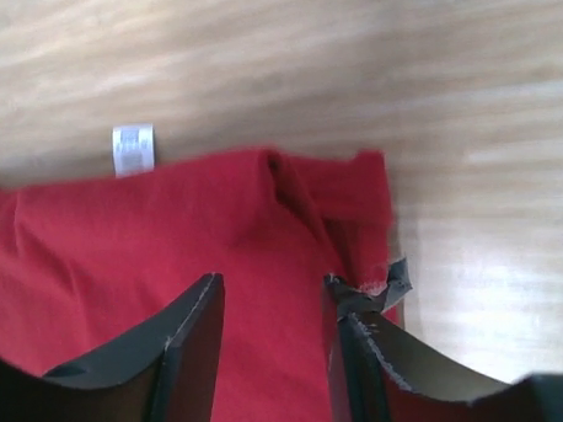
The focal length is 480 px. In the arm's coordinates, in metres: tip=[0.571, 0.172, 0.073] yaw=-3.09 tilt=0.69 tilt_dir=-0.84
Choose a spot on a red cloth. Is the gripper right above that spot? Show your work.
Red cloth: at (52, 268)
Spot straight below the gripper: (302, 256)
Offset right in the image ≈ -0.128 m
Offset up in the image ≈ -0.030 m
Image right, in the arm's axes = (cos(yaw), sin(yaw)) = (cos(-3.09), sin(-3.09)) = (-0.999, -0.052)
Image up, in the arm's axes = (-sin(yaw), cos(yaw)) = (0.052, -0.999)
Move = offset right × image right + offset up × image up = -0.128 × (-0.999, -0.052) + (-0.030) × (0.052, -0.999) = (0.126, 0.037) m
Goal = tip + move = (0.571, 0.172) + (0.126, 0.037) = (0.697, 0.209) m
Distance to move = √(0.126² + 0.037²) = 0.131 m
Lined up (within 0.02 m)? 0.131 ≥ 0.02, so no
